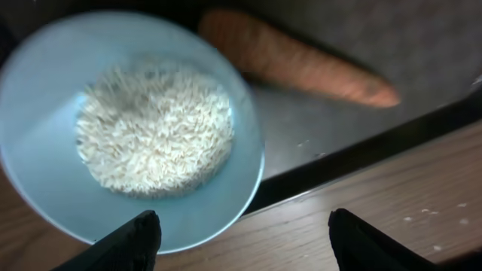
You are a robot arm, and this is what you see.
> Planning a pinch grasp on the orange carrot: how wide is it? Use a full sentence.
To fit around the orange carrot, the fingers should spread 2.5 centimeters.
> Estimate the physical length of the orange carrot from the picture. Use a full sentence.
The maximum extent of the orange carrot is roughly 12.5 centimeters.
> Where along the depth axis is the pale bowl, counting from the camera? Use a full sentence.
From the look of it, the pale bowl is 12.6 centimeters from the camera.
